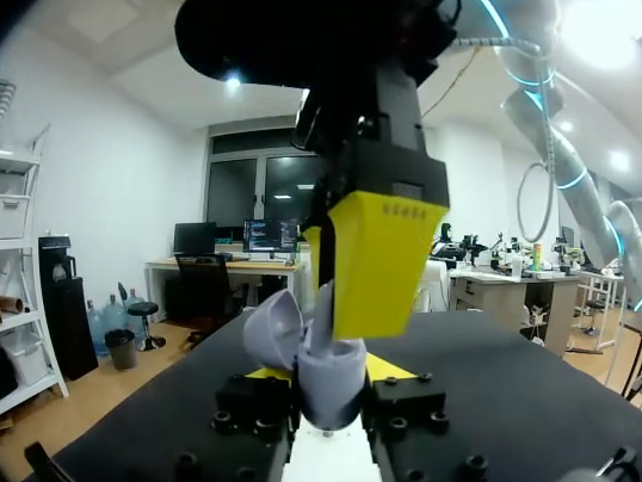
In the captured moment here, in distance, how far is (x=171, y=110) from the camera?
2.344m

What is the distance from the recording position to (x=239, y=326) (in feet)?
1.755

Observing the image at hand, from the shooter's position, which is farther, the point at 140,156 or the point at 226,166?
the point at 226,166

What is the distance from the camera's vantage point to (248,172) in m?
3.195

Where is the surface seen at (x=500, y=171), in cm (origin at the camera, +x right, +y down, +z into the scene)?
(230.2, -95.7, 255.8)

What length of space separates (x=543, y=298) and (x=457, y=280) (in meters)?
0.768

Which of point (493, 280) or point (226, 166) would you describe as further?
point (226, 166)

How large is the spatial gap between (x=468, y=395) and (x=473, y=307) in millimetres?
1404

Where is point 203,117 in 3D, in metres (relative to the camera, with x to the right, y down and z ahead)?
(-1.514, -1.613, 2.707)

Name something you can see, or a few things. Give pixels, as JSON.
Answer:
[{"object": "lavender earbud case", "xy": [333, 391]}]

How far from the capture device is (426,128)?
2885 mm

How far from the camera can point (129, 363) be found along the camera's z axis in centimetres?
132.8

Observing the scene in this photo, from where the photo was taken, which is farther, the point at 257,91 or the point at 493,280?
the point at 257,91

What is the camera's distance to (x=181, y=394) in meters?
0.243

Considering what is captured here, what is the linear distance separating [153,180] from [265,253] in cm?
162.3

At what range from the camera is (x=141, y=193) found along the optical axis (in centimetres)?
221.4

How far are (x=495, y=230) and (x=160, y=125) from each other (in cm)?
430.4

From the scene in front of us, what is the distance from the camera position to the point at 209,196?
10.692 feet
